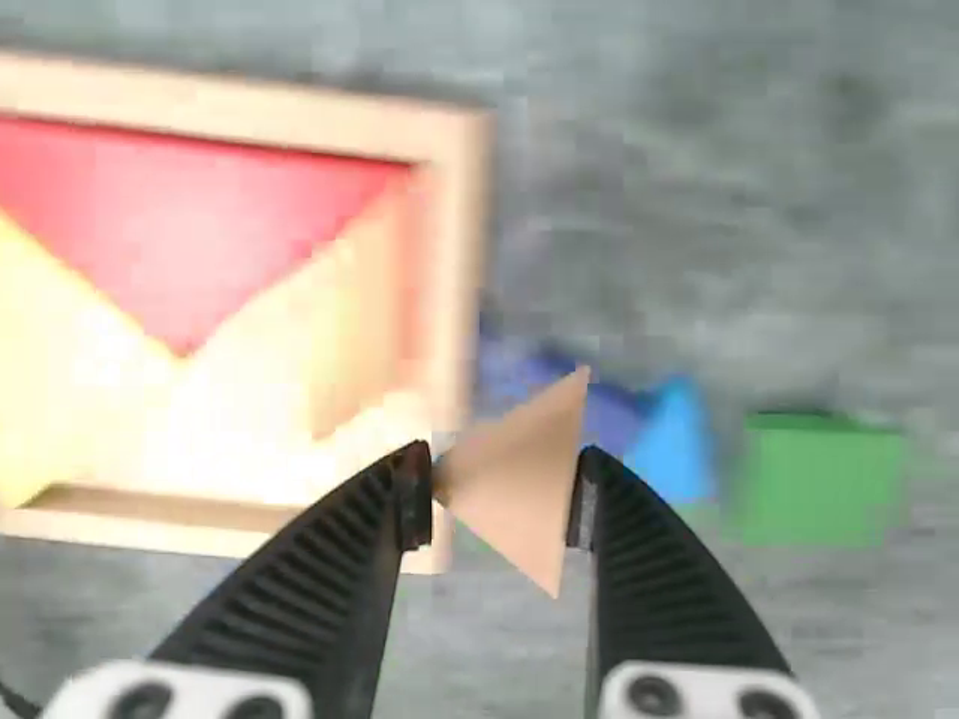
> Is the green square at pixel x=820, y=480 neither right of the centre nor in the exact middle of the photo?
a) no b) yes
a) no
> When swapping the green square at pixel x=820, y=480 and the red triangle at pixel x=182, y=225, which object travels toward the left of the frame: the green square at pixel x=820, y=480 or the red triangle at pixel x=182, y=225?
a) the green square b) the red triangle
a) the green square
